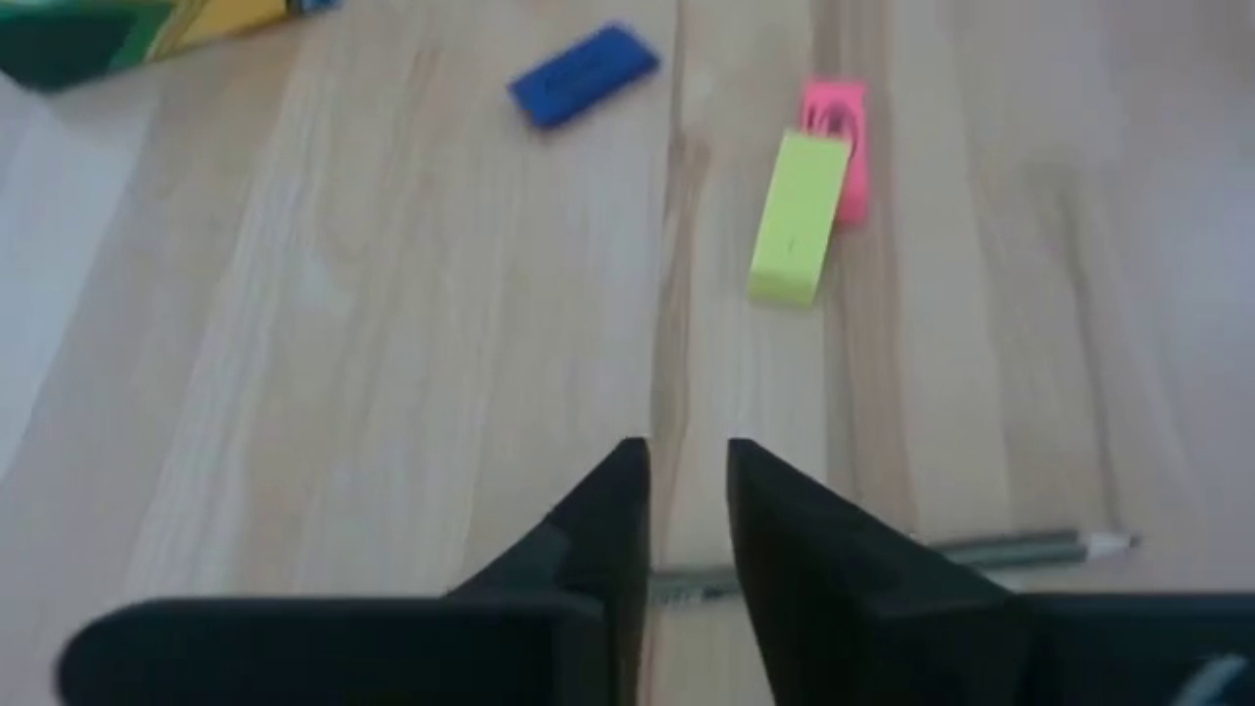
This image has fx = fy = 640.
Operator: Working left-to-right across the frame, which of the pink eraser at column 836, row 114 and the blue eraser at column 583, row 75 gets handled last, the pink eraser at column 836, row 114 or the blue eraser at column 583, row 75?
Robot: the pink eraser
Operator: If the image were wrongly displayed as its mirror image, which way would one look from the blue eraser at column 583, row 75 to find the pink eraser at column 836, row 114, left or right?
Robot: left
